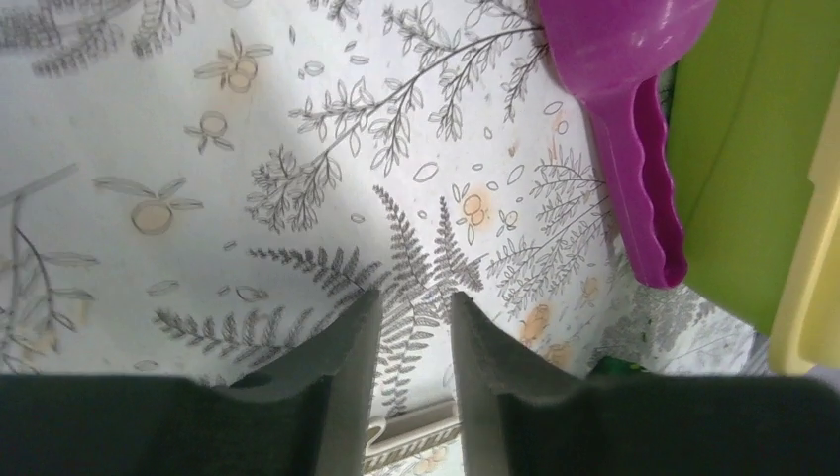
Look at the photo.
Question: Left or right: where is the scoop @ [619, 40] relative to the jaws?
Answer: Right

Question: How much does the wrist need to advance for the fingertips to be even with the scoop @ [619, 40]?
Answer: 0.065 meters

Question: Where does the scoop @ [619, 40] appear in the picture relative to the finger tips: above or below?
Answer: Above

